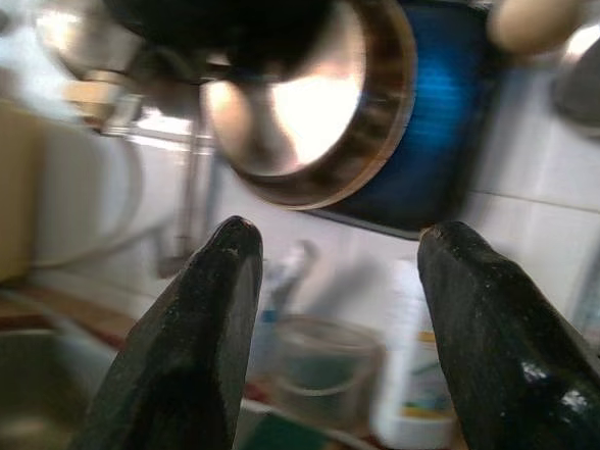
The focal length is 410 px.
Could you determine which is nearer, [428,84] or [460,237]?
[460,237]

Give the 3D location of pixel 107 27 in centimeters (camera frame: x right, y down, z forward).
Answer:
(-22.2, -22.9, 46.8)

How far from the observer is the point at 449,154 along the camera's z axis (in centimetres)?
42.4

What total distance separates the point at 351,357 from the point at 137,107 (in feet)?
1.067

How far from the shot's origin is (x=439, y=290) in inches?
3.58

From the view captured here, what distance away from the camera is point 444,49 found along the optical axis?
0.410 meters

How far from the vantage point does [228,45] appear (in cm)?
41.3

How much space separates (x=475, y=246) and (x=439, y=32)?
0.399 metres

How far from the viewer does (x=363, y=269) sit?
0.510m

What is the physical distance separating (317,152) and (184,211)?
0.218m

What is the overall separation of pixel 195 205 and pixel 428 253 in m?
0.493

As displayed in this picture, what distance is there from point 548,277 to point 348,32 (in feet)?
1.117

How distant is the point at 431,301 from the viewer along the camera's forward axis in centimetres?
9.6

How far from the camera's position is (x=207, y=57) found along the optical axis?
44.5 cm

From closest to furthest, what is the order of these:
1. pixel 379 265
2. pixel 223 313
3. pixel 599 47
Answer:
pixel 223 313
pixel 599 47
pixel 379 265

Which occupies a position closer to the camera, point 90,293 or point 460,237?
point 460,237

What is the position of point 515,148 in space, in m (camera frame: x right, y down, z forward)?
(0.240, -0.085, 0.450)

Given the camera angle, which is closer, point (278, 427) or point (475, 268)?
point (475, 268)

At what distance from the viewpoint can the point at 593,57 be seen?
0.360m

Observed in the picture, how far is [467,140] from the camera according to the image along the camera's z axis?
0.420 metres

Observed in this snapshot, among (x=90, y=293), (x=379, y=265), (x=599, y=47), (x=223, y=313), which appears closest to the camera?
(x=223, y=313)

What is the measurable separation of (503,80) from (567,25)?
76 millimetres

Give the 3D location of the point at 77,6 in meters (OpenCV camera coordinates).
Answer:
(-0.259, -0.254, 0.471)
